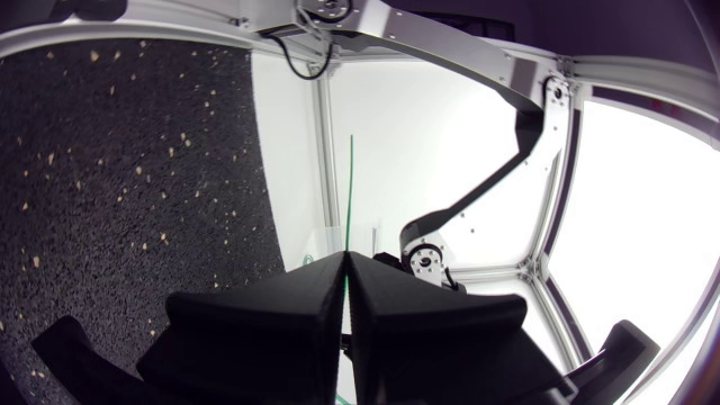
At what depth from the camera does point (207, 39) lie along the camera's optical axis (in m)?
0.193

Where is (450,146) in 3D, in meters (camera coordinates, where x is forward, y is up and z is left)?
(0.679, 0.122, -0.286)

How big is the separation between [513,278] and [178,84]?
1.069 meters

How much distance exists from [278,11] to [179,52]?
0.393ft

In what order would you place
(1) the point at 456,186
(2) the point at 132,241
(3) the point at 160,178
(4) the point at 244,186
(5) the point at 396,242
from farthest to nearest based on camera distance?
(5) the point at 396,242 → (1) the point at 456,186 → (4) the point at 244,186 → (3) the point at 160,178 → (2) the point at 132,241

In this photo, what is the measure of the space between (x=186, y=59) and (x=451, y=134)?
656mm

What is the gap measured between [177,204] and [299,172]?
37.3 cm

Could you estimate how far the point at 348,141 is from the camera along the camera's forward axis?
0.712 metres

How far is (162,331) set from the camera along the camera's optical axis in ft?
0.466

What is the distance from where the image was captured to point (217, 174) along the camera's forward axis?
0.242 metres

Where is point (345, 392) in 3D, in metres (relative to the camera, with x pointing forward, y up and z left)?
(0.490, -0.502, 0.009)

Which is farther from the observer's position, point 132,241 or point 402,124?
point 402,124

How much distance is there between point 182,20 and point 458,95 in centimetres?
65.7

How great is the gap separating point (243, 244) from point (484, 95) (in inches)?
26.79

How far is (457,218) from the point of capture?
285 millimetres

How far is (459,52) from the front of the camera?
0.252m

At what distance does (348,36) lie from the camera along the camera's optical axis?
10.23 inches

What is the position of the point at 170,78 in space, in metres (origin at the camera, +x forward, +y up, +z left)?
(0.160, 0.093, 0.149)

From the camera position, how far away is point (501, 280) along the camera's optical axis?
79.0 centimetres

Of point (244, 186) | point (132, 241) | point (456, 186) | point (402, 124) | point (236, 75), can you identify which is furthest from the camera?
point (456, 186)

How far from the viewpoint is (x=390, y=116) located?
669 millimetres

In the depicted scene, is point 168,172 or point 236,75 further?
point 236,75

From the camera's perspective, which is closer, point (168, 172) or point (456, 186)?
point (168, 172)
